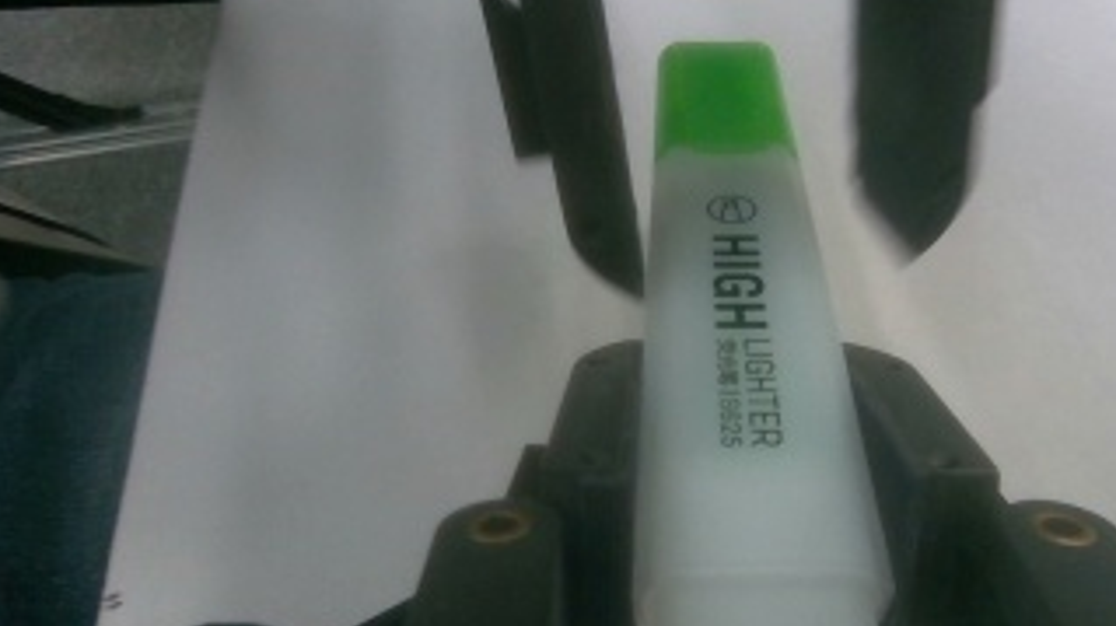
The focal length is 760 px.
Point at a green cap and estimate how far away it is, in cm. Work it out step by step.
Position in the image: (718, 106)
Opposite edges: (660, 100), (779, 95)
Span in the image = √((779 − 660)² + (100 − 95)²) = 119 px
Actual span ≈ 1.8 cm
Distance = focal length × actual span / span in the image = 760 × 1.8 / 119 = 11.5 cm
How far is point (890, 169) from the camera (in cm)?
10.5
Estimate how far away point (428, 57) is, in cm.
21.8
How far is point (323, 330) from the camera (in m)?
0.162
